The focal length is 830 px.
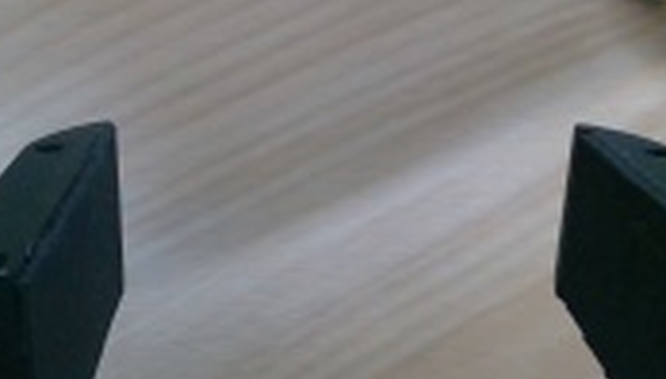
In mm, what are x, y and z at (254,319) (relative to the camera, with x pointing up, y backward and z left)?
(-24, -158, 15)

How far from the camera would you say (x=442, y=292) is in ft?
0.549

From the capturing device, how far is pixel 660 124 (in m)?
0.194

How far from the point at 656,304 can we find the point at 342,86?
10.8 centimetres

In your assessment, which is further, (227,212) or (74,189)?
(227,212)

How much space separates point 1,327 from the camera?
0.070 metres

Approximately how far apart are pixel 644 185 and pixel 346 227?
0.086 meters

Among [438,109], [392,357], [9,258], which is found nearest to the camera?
[9,258]

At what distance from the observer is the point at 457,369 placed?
161 millimetres

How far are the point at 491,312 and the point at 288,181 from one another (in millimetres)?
48

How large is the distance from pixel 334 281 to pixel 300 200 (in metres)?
0.018

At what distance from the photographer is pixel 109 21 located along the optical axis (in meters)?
0.181

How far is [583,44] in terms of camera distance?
20.0 centimetres

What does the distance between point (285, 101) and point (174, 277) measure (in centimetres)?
4.6

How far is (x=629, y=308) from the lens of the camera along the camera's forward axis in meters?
0.091

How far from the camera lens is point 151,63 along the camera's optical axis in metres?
0.178

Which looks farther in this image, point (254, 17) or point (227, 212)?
point (254, 17)

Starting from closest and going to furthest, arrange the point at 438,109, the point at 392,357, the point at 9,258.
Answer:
1. the point at 9,258
2. the point at 392,357
3. the point at 438,109

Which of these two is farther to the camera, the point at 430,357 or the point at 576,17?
the point at 576,17

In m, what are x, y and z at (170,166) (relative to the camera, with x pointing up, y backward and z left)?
(0.005, -0.168, 0.034)

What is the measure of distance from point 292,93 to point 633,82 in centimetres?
8.0

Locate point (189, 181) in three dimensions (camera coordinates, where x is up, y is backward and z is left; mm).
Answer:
(2, -168, 30)

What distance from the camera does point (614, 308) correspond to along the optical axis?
94mm
